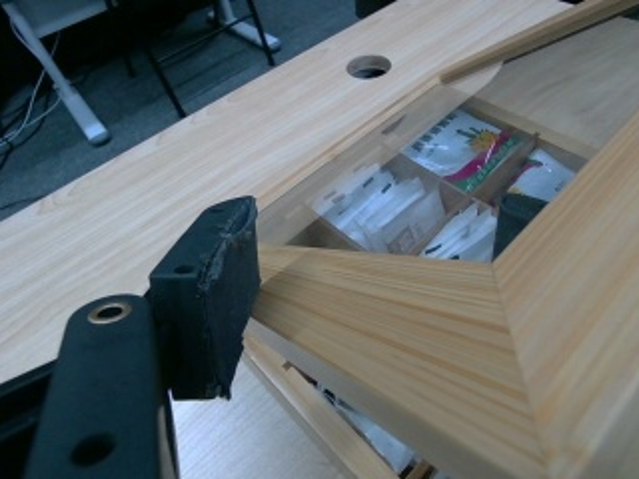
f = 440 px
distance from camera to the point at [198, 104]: 169 centimeters
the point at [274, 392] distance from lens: 22 centimeters
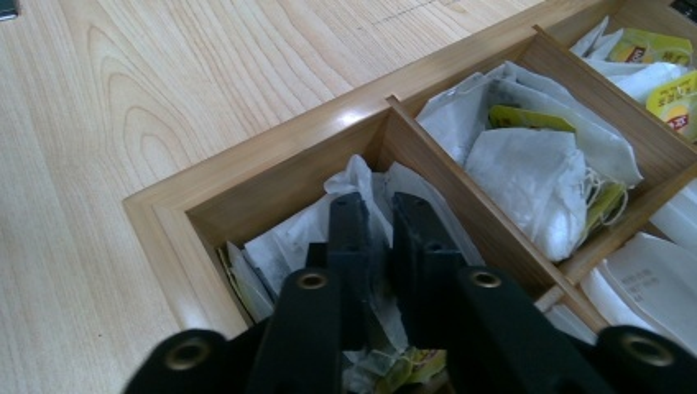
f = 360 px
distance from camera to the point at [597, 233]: 11 centimeters
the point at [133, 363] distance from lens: 14 centimeters
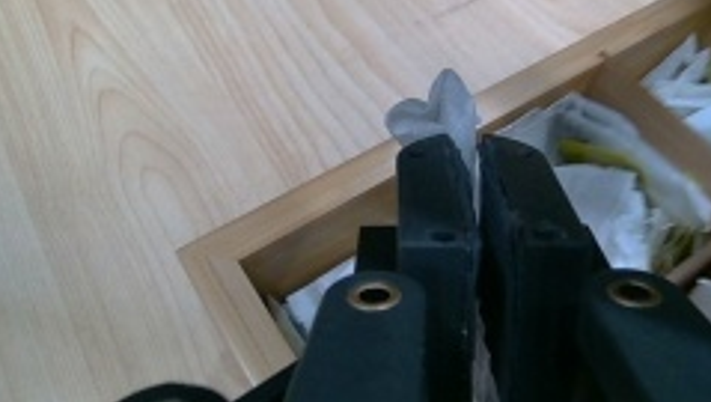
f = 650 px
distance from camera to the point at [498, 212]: 9 centimeters
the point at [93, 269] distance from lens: 26 centimeters
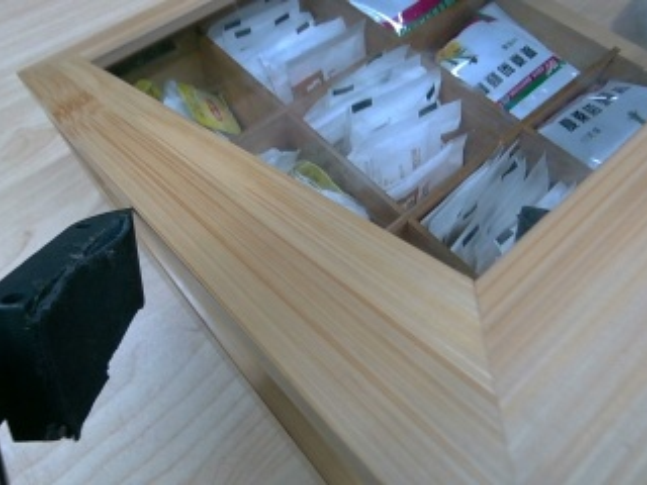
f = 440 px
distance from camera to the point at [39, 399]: 6 centimeters
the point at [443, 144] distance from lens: 19 centimeters
